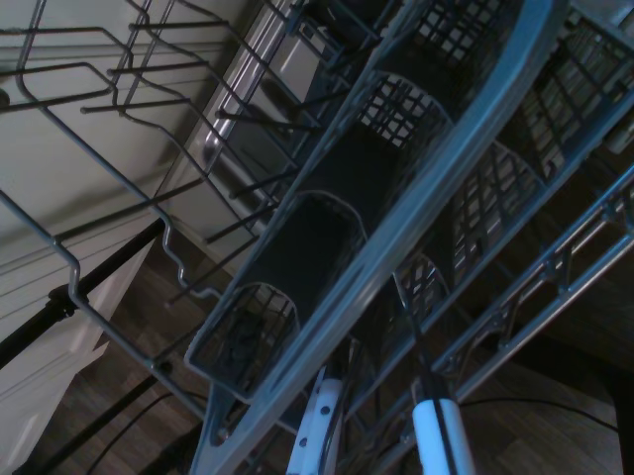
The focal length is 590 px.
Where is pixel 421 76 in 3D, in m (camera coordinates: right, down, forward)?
(0.041, -0.070, 0.254)

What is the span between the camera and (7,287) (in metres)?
0.85

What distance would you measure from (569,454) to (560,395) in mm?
125

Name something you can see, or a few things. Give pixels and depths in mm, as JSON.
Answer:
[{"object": "basket", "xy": [328, 213], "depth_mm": 386}]

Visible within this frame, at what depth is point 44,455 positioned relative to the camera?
1.67 m

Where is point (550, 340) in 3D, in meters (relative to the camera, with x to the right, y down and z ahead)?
(0.379, 0.169, 1.008)

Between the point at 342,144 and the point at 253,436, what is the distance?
0.17 metres

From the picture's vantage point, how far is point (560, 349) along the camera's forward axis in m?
1.01

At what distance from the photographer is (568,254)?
232mm

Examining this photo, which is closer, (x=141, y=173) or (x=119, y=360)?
(x=141, y=173)

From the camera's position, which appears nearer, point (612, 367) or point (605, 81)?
point (605, 81)

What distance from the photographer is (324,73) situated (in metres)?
0.36

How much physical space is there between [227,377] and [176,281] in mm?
1019

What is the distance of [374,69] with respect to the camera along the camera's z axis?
0.780ft

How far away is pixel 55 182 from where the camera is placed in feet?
2.52

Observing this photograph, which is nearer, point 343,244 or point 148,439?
point 343,244

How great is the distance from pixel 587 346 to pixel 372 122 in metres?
0.79

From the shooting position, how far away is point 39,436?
1572 millimetres
